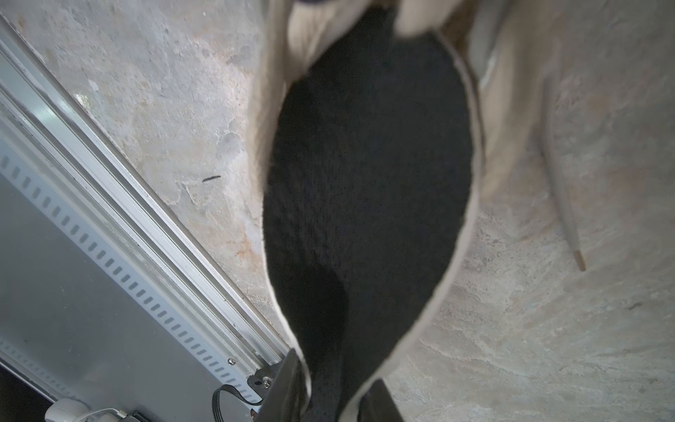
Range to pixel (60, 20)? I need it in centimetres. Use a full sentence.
The depth of pixel (60, 20) is 16.9 centimetres.
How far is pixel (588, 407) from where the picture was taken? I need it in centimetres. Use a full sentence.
The z-distance from the camera to pixel (588, 407) is 22.6 centimetres.
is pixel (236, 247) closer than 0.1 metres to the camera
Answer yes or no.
no
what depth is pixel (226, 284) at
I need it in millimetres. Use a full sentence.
From where the picture was taken, pixel (226, 284) is about 246 millimetres away.
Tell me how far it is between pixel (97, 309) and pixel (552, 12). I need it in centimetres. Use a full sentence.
As the crow flies, pixel (97, 309) to pixel (552, 12) is 48.8 centimetres.
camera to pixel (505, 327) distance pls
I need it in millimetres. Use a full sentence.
Along the camera's viewing axis, pixel (505, 327) is 206 millimetres out.
